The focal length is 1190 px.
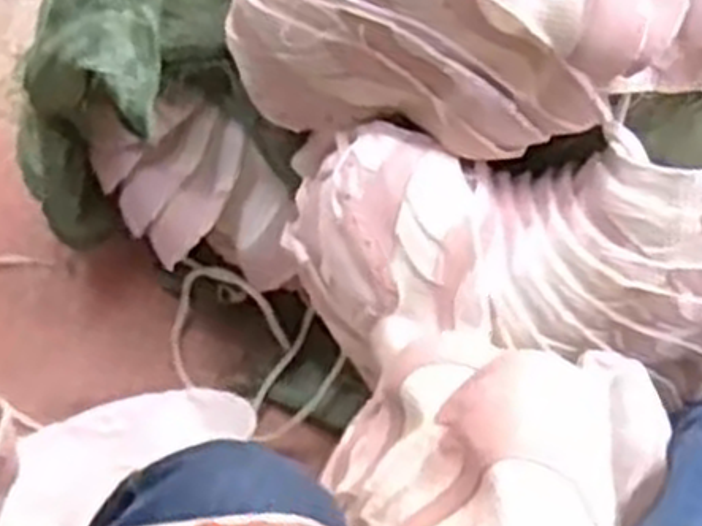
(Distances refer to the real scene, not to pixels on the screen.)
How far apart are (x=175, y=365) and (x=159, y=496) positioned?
49.2 cm

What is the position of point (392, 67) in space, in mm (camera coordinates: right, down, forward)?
(26, -123, 745)

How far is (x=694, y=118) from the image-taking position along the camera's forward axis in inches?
30.40

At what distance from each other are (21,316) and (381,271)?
1.258 ft

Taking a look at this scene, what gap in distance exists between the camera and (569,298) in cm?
73.8

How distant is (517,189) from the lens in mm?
782

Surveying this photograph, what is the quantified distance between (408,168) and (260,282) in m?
0.20

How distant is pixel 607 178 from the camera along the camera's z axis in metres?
0.73

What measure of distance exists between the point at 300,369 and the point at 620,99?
0.32 m

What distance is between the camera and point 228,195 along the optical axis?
0.88m

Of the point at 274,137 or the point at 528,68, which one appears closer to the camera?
the point at 528,68

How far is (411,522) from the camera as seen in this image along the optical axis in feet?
1.54

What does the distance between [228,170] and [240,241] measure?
0.05 metres

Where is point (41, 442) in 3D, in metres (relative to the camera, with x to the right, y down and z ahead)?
(-0.216, 0.126, 0.887)

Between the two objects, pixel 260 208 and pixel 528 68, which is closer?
pixel 528 68

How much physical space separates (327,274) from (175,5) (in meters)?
0.22

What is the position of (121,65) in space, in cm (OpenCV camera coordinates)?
(-14.9, -13.0, 79.8)

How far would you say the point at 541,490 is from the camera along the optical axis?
45.0 cm

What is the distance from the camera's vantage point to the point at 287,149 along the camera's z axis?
848mm

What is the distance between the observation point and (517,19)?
0.69m
